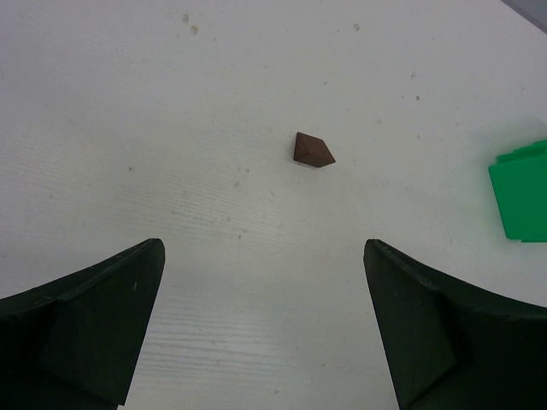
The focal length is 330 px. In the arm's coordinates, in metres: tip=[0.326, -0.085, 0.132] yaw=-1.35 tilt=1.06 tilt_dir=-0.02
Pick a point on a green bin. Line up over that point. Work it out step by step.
Green bin: pixel (521, 192)
Where the gripper would land: (200, 263)
Offset right in the picture ~ 0.380 m
Offset up in the picture ~ 0.087 m
Picture right, in the arm's axes = (cos(yaw), sin(yaw)) = (cos(-1.35), sin(-1.35)) = (0.219, -0.976)
Picture up, in the arm's axes = (-sin(yaw), cos(yaw)) = (0.976, 0.219)
Move = offset right * picture right + offset up * picture up = 0.380 * (0.219, -0.976) + 0.087 * (0.976, 0.219) = (0.168, -0.352) m
Goal = tip + move = (0.326, -0.085) + (0.168, -0.352) = (0.494, -0.437) m
Distance to move = sqrt(0.168**2 + (-0.352)**2) = 0.390 m
Already lined up (within 0.02 m)? 0.390 >= 0.02, so no
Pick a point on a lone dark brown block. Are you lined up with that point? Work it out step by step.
Lone dark brown block: pixel (314, 149)
Where the gripper would land: (200, 263)
Offset right in the picture ~ 0.094 m
Offset up in the picture ~ 0.102 m
Picture right, in the arm's axes = (cos(yaw), sin(yaw)) = (cos(-1.35), sin(-1.35)) = (0.219, -0.976)
Picture up, in the arm's axes = (-sin(yaw), cos(yaw)) = (0.976, 0.219)
Move = offset right * picture right + offset up * picture up = 0.094 * (0.219, -0.976) + 0.102 * (0.976, 0.219) = (0.120, -0.069) m
Goal = tip + move = (0.326, -0.085) + (0.120, -0.069) = (0.446, -0.154) m
Distance to move = sqrt(0.120**2 + (-0.069)**2) = 0.138 m
Lined up (within 0.02 m)? 0.138 >= 0.02, so no
